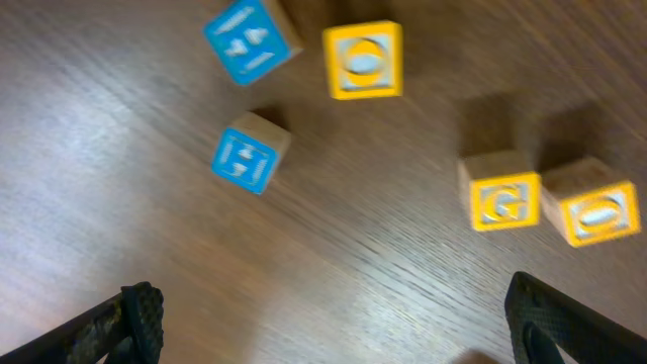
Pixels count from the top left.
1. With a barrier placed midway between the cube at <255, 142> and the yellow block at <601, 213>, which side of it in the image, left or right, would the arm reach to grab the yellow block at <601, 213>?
Right
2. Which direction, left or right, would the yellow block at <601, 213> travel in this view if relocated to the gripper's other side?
Left
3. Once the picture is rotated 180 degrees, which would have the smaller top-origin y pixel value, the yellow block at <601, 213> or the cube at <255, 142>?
The yellow block
